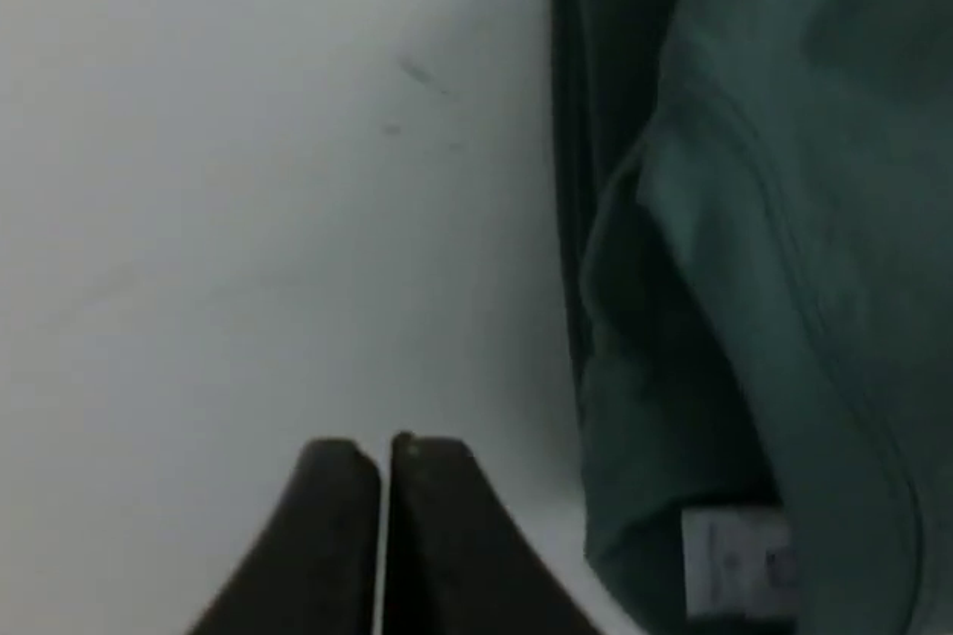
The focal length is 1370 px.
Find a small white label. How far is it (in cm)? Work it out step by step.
Pixel: (739, 562)
Endpoints: (737, 508), (743, 619)
Size in pixels = sqrt((743 - 737)**2 + (619 - 508)**2) = 111 px
True size ~ 2.1 cm
Depth = focal length * true size / size in pixels = 1370 * 2.1 / 111 = 25.9 cm
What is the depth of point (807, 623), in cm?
25.1
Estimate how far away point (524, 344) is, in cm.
28.8
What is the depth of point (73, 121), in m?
0.273
